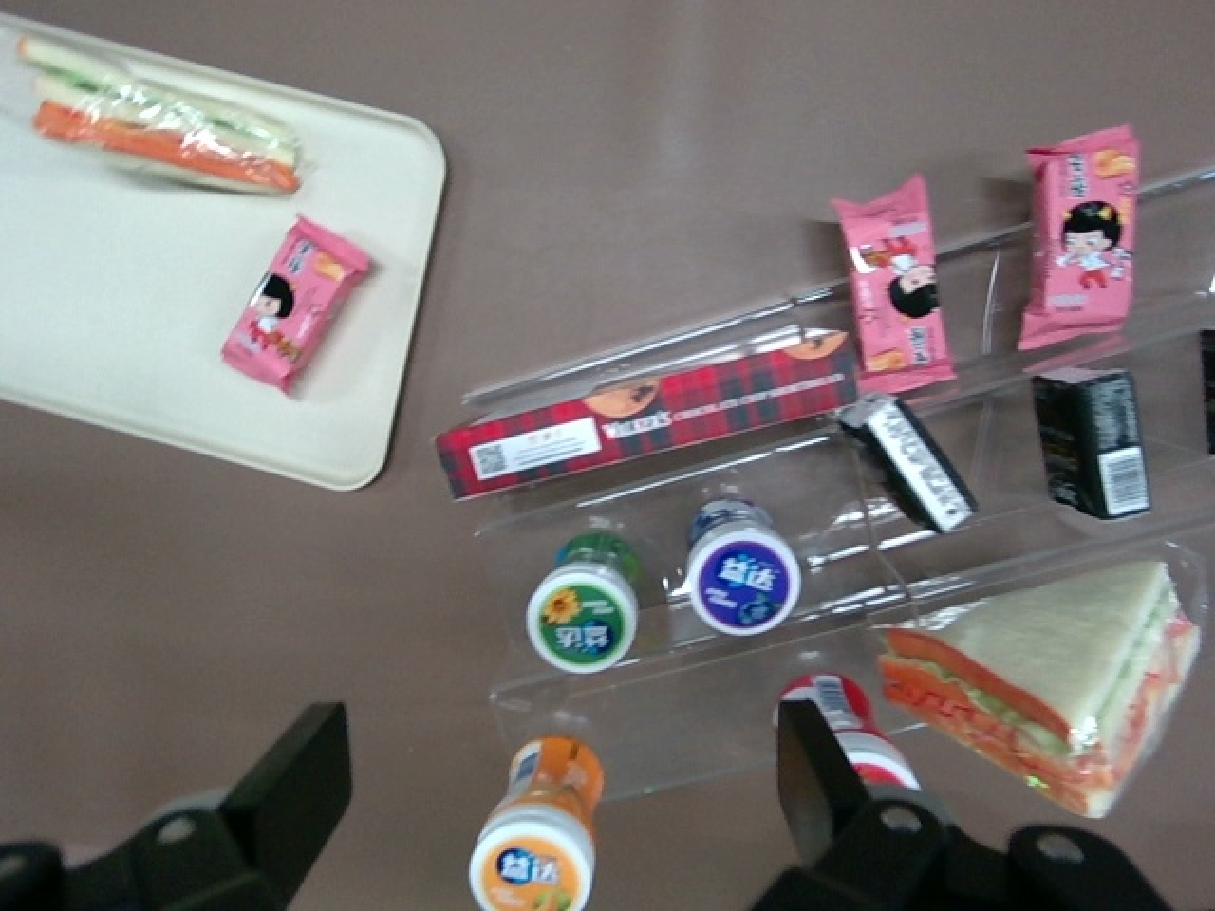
Physically, the pink snack packet @ (1086, 179) is about 11.2cm in length.
Given the pink snack packet @ (1086, 179) and the sandwich @ (1056, 678), the farther one from the lens is the pink snack packet.
The distance separating the tray @ (133, 274) and the pink snack packet @ (1086, 179) is roughly 63.5cm.
